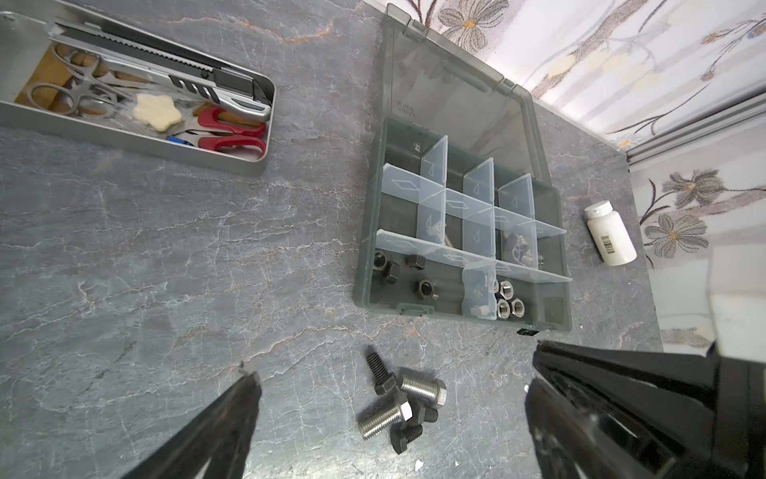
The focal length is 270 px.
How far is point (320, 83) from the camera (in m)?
0.310
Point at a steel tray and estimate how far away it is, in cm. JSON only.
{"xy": [124, 140], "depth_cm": 20.3}
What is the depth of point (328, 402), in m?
0.243
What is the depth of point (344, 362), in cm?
25.7
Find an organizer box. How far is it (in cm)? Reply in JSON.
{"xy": [364, 248], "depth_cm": 26.5}
